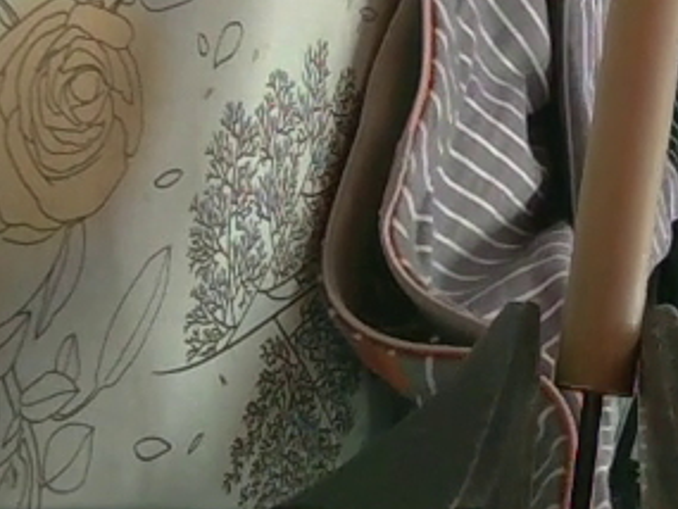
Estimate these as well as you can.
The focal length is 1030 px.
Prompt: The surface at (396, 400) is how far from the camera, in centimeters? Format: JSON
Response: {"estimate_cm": 24.3}

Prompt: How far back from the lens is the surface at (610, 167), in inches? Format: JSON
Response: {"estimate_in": 5.2}

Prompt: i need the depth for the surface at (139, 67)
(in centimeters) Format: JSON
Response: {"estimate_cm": 13.5}

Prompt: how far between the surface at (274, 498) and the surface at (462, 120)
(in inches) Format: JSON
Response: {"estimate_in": 3.6}

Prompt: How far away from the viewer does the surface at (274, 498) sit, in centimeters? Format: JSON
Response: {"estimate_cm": 19.3}

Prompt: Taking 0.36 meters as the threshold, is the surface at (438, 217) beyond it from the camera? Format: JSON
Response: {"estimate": false}

